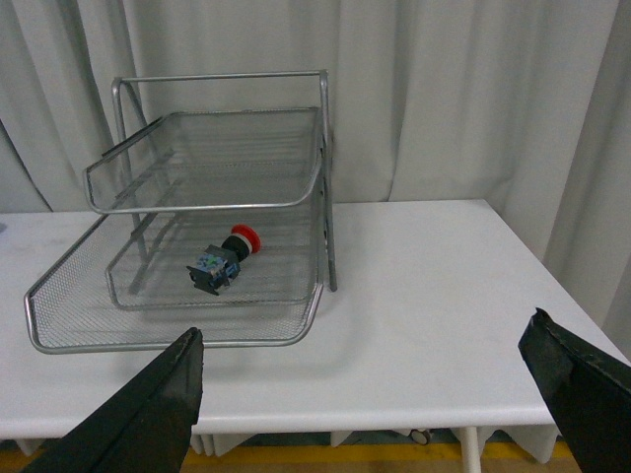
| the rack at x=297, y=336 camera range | 32.0 cm. |
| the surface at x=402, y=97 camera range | 65.7 cm. |
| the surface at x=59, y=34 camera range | 57.9 cm. |
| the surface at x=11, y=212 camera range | 76.7 cm. |
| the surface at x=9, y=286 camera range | 56.8 cm. |
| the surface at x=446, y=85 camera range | 63.8 cm. |
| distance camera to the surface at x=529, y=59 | 61.5 cm. |
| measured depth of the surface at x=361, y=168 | 71.7 cm. |
